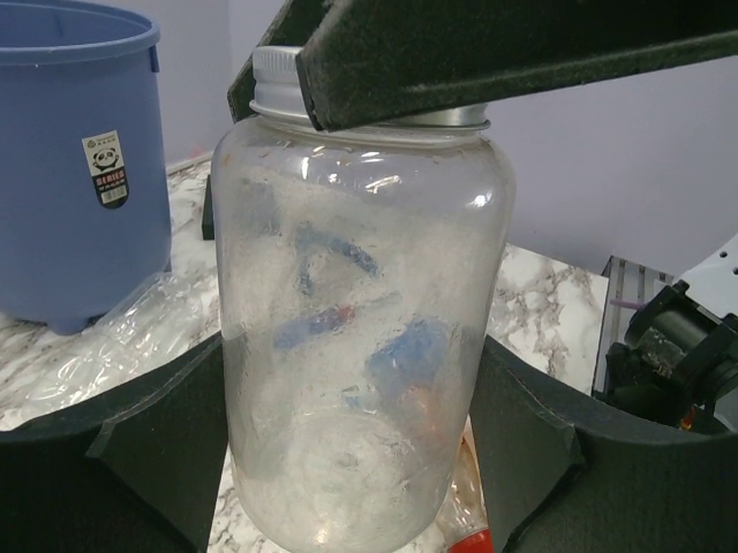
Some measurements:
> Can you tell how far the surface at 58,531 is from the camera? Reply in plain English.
It's 6.4cm away.
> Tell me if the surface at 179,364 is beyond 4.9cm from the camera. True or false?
True
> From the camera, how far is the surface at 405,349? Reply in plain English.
Its depth is about 10.1cm.
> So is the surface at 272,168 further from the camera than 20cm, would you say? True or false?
False
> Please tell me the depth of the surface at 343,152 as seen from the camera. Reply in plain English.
Roughly 8.5cm.
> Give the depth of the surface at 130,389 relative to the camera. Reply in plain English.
Roughly 9.3cm from the viewpoint.
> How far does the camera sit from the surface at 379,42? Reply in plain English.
About 6.6cm from the camera.
